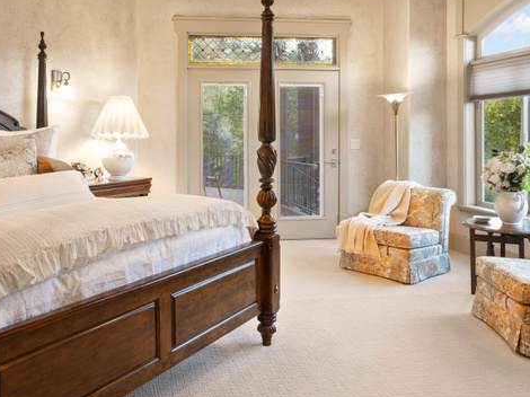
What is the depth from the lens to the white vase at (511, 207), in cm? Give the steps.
Edges: (494, 207), (529, 207)
Real span parallel to the image plane ~ 25.7 cm
Span in the image = 529 - 494 = 35 px
Focal length ~ 520 px
Distance = focal length * real span / span in the image = 520 * 25.7 / 35 = 381.8 cm
